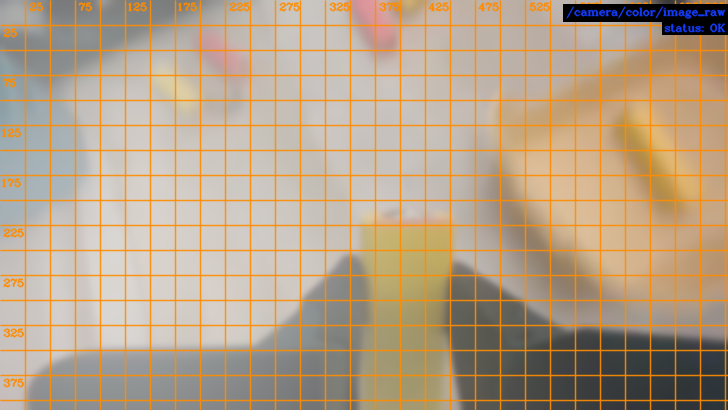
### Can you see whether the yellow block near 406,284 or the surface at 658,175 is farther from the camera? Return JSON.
{"value": "surface at 658,175"}

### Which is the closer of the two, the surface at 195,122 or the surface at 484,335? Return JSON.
{"value": "surface at 484,335"}

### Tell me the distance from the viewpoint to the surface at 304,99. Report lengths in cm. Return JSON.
{"value_cm": 34.8}

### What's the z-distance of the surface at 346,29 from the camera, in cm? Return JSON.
{"value_cm": 37.0}

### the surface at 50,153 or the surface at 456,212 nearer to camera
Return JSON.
{"value": "surface at 456,212"}

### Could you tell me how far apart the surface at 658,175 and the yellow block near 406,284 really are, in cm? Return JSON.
{"value_cm": 24.7}

